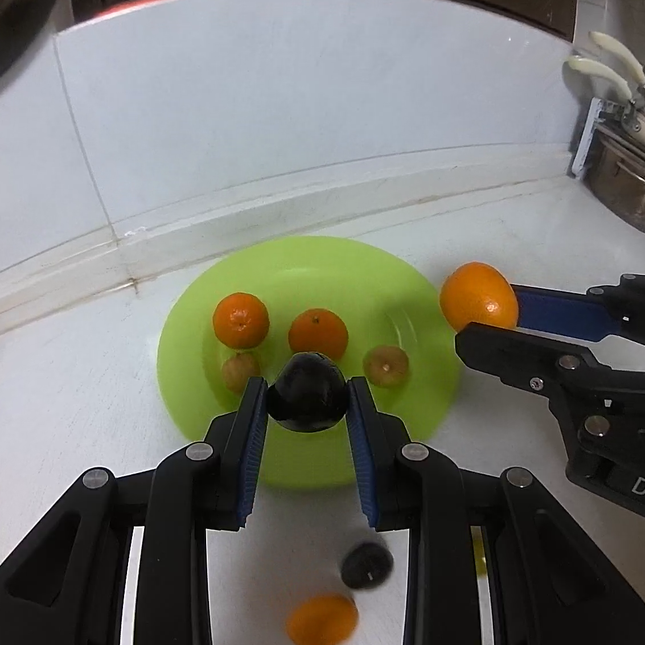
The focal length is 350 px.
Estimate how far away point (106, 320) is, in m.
0.283
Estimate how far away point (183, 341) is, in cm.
24.4
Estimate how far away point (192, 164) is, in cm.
27.8
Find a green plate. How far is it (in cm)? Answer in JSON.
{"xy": [413, 309], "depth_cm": 26.1}
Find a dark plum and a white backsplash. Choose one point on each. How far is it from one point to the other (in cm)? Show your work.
Dark plum: pixel (307, 394), depth: about 10.2 cm
White backsplash: pixel (310, 110), depth: about 28.5 cm
Offset in the image plane: about 19.8 cm
Depth offset = 28.5 - 10.2 = 18.3 cm
Straight-line distance = sqrt(offset in the image plane^2 + depth offset^2) = sqrt(19.8^2 + 18.3^2) = 27.0 cm
